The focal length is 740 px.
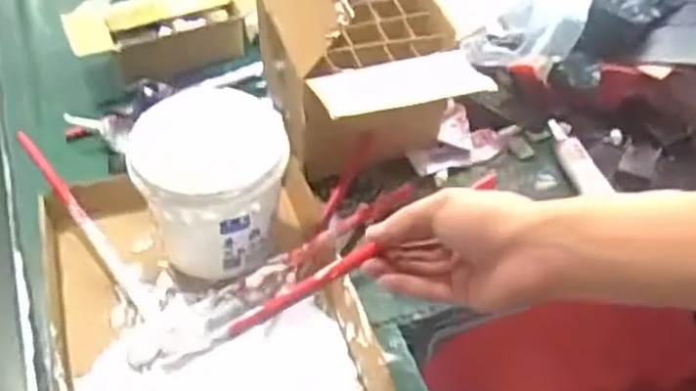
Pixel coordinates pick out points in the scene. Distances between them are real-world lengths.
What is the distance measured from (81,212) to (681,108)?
59.2 cm

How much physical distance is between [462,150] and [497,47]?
0.131 metres

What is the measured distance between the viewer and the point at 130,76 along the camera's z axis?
804mm

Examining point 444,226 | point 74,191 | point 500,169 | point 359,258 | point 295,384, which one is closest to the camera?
point 444,226

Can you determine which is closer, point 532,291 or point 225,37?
point 532,291

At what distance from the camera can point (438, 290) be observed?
496 millimetres

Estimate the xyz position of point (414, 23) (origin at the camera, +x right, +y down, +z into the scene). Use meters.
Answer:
(0.061, -0.155, 0.666)

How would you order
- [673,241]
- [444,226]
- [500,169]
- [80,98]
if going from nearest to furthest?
[673,241], [444,226], [500,169], [80,98]

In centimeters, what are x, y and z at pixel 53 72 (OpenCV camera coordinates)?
(-34.3, -14.3, 85.6)

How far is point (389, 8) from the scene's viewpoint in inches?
26.81

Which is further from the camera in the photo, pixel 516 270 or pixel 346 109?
pixel 346 109

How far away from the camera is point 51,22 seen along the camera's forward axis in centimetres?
92.4

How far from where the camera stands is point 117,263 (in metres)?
0.625

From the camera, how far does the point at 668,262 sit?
405 mm

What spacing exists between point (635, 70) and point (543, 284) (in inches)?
15.13

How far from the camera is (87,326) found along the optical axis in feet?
1.947

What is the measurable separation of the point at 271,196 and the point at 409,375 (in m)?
0.182

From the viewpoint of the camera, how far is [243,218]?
1.948ft

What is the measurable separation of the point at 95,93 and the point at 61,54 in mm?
102

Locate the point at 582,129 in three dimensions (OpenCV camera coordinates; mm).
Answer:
(244, -69, 767)

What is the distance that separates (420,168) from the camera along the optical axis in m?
0.727

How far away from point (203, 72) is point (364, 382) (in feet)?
1.353

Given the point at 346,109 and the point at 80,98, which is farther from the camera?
the point at 80,98
